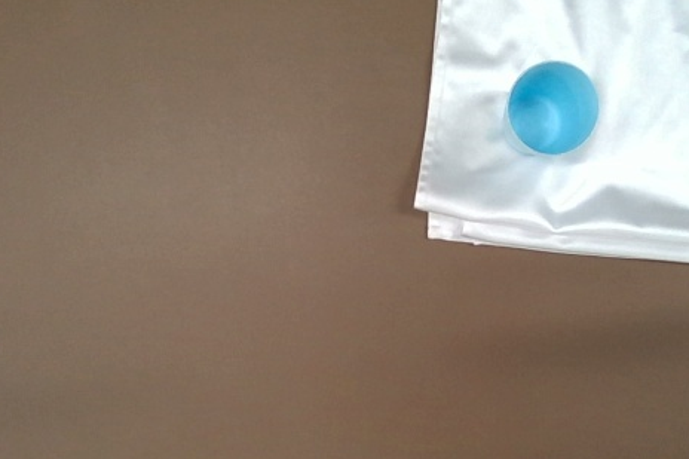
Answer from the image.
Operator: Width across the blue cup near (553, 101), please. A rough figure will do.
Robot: 7 cm
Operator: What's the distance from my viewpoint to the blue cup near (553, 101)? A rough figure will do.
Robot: 47 cm
